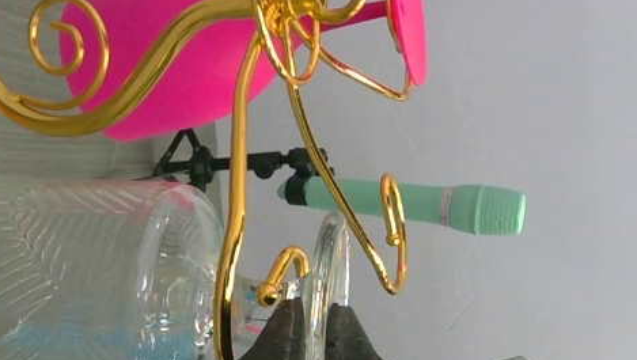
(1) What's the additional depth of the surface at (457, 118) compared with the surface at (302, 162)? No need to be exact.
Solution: Looks like 8 inches.
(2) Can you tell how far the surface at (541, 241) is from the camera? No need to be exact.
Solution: 30 inches or so.
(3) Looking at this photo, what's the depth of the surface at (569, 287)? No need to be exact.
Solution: Roughly 30 inches.
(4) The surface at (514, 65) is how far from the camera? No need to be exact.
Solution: It's 30 inches away.
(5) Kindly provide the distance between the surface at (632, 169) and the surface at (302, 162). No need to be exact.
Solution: approx 17 inches
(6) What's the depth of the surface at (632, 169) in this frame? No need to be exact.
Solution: Estimated at 29 inches.
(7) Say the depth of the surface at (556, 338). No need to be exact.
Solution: Looks like 30 inches.
